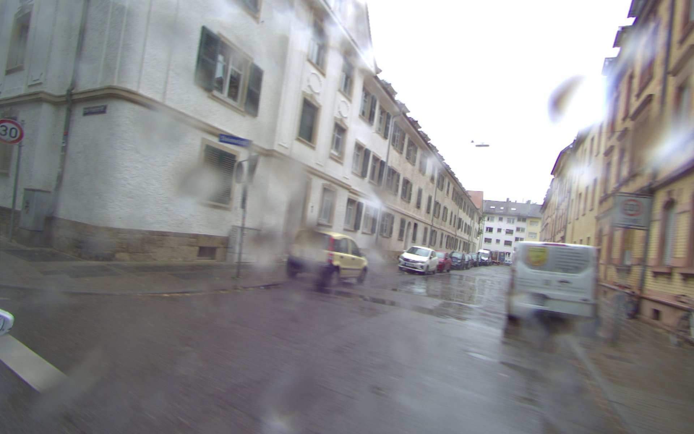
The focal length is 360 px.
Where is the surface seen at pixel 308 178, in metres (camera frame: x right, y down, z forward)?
(-1.66, -1.92, 14.65)

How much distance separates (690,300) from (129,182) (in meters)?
13.5

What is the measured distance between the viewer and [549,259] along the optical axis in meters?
8.08

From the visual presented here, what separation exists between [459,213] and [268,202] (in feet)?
146

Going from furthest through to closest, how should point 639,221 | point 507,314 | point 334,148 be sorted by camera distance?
point 334,148 → point 507,314 → point 639,221

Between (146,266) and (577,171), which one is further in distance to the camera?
(577,171)

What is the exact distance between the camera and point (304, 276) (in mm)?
10969

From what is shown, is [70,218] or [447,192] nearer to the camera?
[70,218]

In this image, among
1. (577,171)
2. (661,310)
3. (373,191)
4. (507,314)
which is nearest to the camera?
(507,314)

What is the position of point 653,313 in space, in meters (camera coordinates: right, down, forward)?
(9.01, 2.47, 10.55)

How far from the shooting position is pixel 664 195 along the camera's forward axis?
1080cm

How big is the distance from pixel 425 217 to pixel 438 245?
24.5ft

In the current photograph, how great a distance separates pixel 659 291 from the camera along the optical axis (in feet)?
33.8

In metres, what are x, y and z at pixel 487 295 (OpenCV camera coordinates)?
(4.96, 2.37, 12.77)

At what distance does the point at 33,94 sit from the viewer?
929cm

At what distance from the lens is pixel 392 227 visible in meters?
25.5

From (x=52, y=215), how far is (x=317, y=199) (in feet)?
29.1

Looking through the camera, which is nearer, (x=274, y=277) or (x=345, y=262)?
(x=274, y=277)

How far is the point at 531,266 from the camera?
8272 millimetres

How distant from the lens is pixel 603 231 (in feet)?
62.3

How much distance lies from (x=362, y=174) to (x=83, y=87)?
13.5 m

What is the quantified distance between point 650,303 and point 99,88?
1607cm

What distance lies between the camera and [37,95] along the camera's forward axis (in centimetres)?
925
